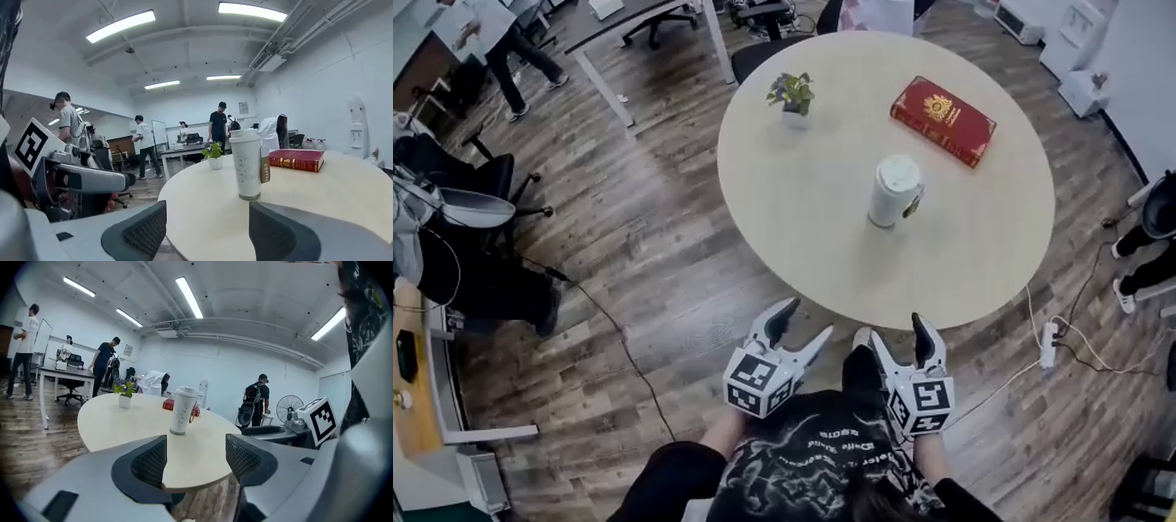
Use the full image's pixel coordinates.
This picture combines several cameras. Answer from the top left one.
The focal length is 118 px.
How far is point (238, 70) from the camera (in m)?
4.23
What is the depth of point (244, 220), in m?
0.24
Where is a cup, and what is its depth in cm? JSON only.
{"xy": [246, 163], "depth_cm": 29.6}
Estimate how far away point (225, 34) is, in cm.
241.7
